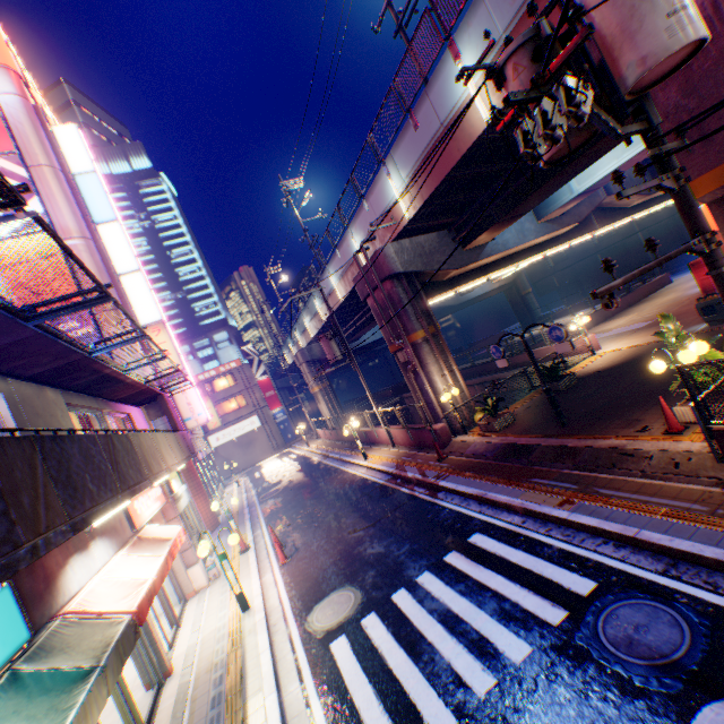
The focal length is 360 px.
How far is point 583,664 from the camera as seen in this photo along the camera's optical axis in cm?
475

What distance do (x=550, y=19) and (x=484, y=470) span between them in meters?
11.6

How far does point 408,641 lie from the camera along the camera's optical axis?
6.43 m

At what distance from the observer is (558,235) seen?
22125 millimetres

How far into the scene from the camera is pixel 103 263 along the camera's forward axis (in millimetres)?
21141

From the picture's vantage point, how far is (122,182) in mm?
71938

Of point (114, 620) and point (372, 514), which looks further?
point (372, 514)

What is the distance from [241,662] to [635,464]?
950cm

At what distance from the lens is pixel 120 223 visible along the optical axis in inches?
893

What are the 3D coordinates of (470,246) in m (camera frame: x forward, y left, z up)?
(17.67, -5.27, 5.66)

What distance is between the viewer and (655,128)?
4781mm

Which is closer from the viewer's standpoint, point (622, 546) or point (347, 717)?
point (347, 717)

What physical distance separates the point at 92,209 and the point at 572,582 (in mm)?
29008

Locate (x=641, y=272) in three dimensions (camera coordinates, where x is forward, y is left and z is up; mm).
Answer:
(4262, -3296, 1059)

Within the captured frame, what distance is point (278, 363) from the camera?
180ft

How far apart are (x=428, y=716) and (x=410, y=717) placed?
0.93 ft

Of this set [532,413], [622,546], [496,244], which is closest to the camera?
[622,546]

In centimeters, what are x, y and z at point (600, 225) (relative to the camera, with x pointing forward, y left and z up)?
(2355, -1549, 887)

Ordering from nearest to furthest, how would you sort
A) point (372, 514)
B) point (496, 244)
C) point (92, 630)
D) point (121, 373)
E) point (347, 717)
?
point (92, 630)
point (347, 717)
point (121, 373)
point (372, 514)
point (496, 244)

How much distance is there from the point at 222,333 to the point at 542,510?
73.1 metres

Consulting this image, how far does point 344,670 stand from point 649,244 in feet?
26.8

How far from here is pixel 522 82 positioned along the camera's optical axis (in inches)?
199

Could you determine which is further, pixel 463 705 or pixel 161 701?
pixel 161 701
